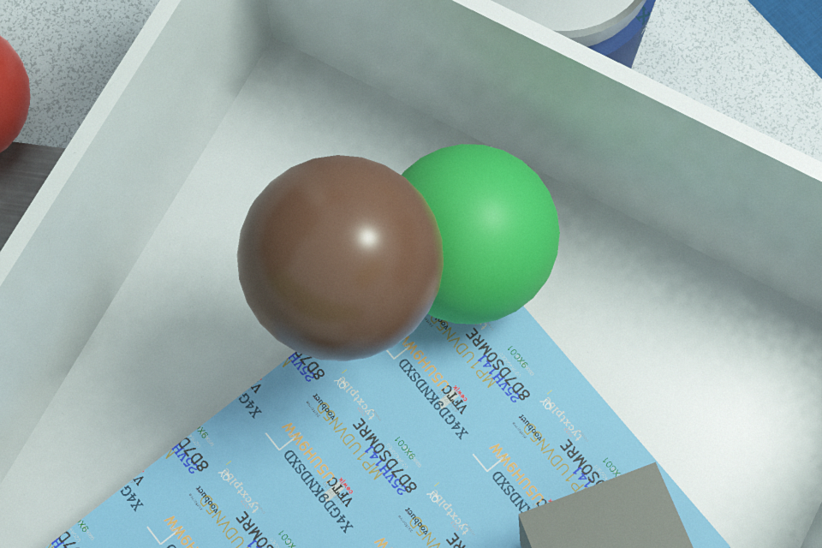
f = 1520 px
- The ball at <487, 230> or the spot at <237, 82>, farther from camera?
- Ranking the ball at <487, 230> and the spot at <237, 82> by depth, the farther comes out as the spot at <237, 82>.
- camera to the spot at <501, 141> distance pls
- The camera depth at the spot at <501, 141> is 24.5 inches.
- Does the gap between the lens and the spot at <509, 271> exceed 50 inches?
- Nope.
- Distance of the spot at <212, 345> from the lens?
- From the viewpoint of this photo, the spot at <212, 345> is 24.1 inches away.
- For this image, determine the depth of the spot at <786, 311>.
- The distance from the camera to the spot at <786, 311> is 24.2 inches.
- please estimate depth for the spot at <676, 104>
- Looking through the camera, the spot at <676, 104> is about 20.2 inches away.
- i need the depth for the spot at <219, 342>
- The spot at <219, 342> has a depth from the camera of 24.1 inches.
